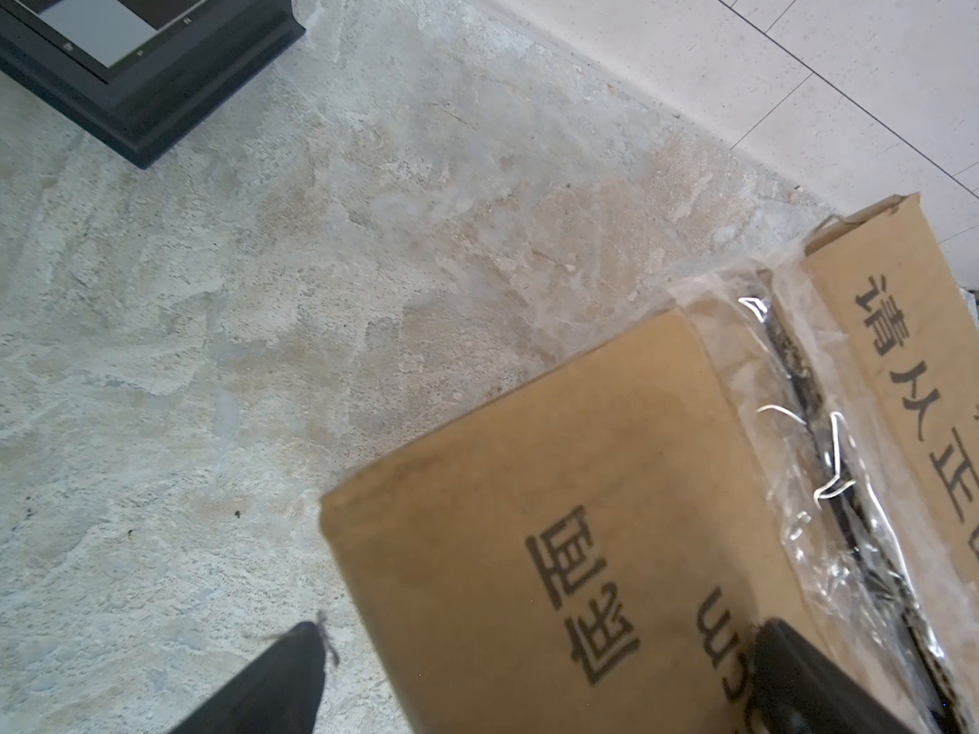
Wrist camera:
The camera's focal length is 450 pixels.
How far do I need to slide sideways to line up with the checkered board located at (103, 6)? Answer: 18.3 cm to the left
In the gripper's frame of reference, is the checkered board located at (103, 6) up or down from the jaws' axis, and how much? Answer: 13.9 cm up
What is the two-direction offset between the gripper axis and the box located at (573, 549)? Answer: 0.7 cm to the right / 2.7 cm up
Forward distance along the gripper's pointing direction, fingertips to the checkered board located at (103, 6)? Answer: 18.3 cm
